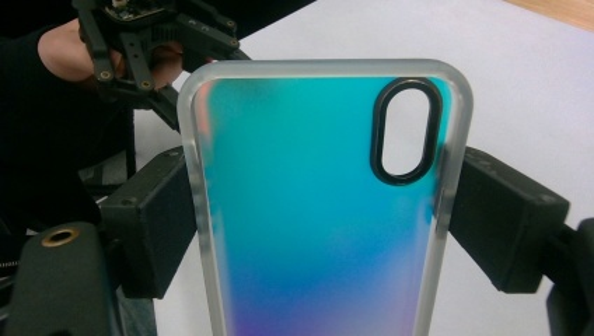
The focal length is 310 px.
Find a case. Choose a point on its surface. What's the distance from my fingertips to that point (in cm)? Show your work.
Where the fingertips would meet: pixel (320, 185), depth ≈ 11.2 cm
Case: pixel (308, 231), depth ≈ 8.2 cm
Forward = object depth - fingertip depth = 8.2 - 11.2 = -3.0 cm
Right of the fingertips ≈ -0.5 cm
Down from the fingertips ≈ 1.1 cm
Distance = √(forward² + right² + down²) = √((-3.0)² + (-0.5)² + 1.1²) = 3.2 cm
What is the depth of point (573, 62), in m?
0.29
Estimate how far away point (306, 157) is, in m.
0.07
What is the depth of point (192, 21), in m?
0.23
